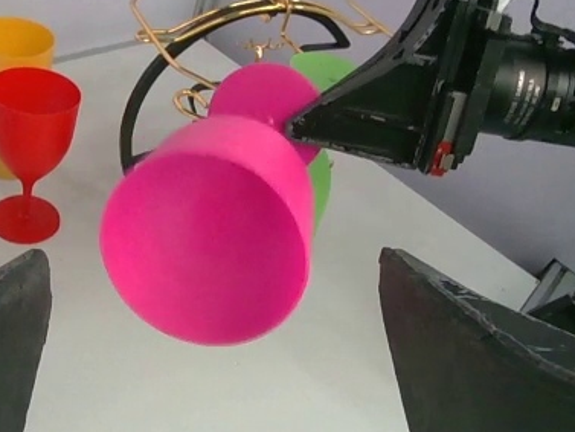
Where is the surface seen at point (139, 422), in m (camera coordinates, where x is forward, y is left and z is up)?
(0.510, 0.128, -0.178)

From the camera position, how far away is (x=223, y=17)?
1.645ft

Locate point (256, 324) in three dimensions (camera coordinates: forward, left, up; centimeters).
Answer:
(22.2, 1.2, -4.0)

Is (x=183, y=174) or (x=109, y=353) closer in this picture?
(x=183, y=174)

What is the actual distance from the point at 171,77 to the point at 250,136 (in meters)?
0.738

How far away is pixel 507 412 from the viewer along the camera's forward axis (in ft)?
0.290

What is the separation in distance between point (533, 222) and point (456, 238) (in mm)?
121

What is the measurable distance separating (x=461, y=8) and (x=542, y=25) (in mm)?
60

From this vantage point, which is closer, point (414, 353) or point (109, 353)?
point (414, 353)

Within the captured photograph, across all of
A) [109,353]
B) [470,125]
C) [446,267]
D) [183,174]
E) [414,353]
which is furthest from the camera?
[446,267]

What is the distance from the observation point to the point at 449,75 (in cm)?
32.3

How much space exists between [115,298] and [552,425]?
55.7cm

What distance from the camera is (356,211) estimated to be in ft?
2.728

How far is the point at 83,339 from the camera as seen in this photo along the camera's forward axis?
546mm

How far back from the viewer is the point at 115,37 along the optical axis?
96.4 cm

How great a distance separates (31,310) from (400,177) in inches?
34.96

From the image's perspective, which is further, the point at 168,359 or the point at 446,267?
the point at 446,267

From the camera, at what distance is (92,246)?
2.059ft

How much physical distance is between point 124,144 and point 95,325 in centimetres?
17.7

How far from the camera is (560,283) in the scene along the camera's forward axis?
86.1cm

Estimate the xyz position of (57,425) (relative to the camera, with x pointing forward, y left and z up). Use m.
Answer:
(0.482, 0.191, -0.174)

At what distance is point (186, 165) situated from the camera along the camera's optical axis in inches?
8.20

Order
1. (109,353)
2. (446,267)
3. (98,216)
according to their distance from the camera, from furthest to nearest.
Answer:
1. (446,267)
2. (98,216)
3. (109,353)
